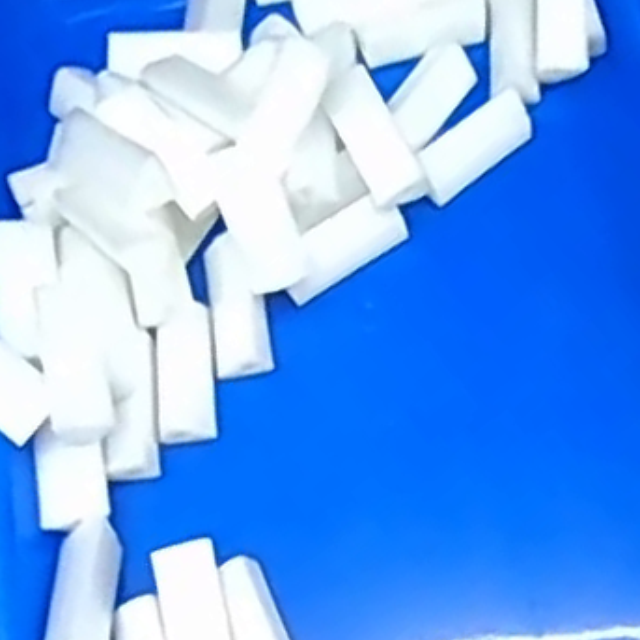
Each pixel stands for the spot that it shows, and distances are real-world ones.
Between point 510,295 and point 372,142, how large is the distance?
0.220ft

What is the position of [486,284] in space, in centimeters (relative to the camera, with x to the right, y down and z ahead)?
(5.5, -1.2, 37.8)

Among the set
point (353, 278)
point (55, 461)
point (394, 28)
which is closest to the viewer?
point (55, 461)

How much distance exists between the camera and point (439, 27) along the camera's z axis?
0.422 metres

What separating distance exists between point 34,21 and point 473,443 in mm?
217

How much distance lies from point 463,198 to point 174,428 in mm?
127

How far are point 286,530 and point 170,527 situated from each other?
0.118ft

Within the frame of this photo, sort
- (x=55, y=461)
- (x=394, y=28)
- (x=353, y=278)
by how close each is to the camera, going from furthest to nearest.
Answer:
(x=394, y=28), (x=353, y=278), (x=55, y=461)

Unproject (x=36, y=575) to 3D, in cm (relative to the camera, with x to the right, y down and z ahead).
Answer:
(-8.2, 7.4, 33.6)

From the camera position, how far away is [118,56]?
0.402 m

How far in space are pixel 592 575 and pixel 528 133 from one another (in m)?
0.155

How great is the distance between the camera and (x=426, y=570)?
36.2 centimetres

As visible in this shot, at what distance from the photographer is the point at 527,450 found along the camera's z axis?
36.8cm

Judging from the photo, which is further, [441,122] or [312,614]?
[441,122]

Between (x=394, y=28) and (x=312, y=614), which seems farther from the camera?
(x=394, y=28)

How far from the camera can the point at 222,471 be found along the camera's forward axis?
36.4 centimetres

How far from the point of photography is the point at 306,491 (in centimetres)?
36.7

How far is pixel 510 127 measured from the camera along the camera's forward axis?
15.85 inches

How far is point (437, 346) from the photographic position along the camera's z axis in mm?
376

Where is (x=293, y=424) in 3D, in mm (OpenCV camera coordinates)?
(-8, 34, 371)

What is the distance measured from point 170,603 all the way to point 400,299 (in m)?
0.124

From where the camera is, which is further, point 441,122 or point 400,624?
point 441,122

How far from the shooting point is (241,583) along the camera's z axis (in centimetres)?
32.9
